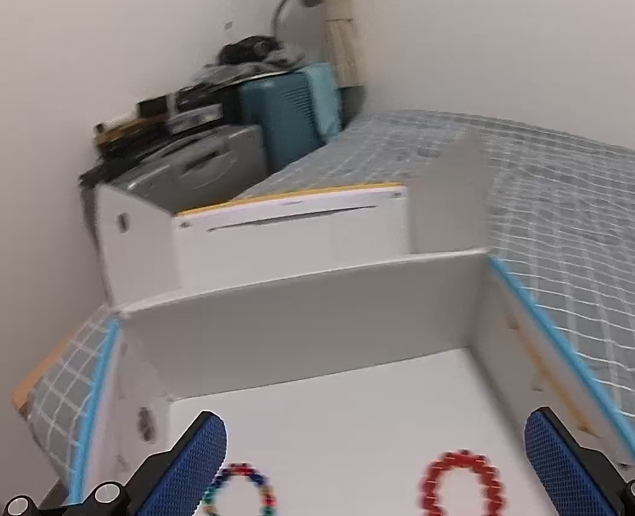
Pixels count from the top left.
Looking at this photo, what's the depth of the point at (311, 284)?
305 millimeters
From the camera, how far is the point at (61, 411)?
351 millimeters
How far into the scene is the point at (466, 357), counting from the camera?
357 millimeters
